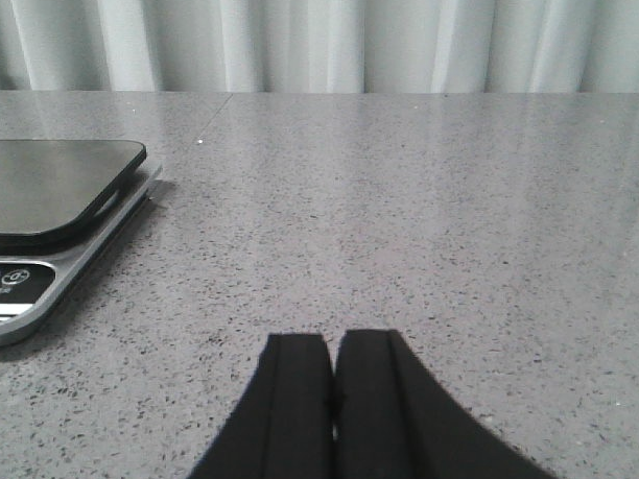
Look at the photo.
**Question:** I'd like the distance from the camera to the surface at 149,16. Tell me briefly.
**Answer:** Its depth is about 64.2 centimetres.

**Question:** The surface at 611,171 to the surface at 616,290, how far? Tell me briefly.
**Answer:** Somewhere around 18.7 centimetres.

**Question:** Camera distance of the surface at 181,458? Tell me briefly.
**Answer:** Approximately 18.6 centimetres.

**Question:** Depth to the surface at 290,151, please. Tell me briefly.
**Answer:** It's roughly 47.1 centimetres from the lens.

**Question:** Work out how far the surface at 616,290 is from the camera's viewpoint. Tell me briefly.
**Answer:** About 27.5 centimetres from the camera.

